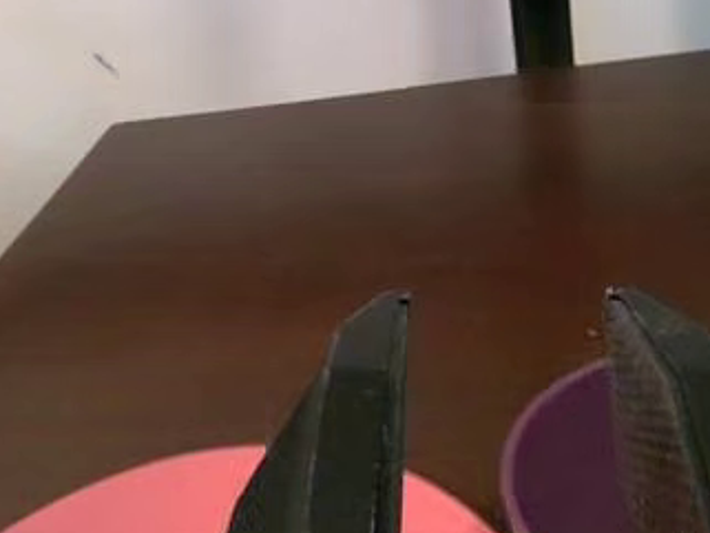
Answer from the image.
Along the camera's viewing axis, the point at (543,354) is 0.345 m out.
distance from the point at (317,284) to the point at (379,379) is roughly 0.345 m
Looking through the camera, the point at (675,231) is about 0.407 m away.
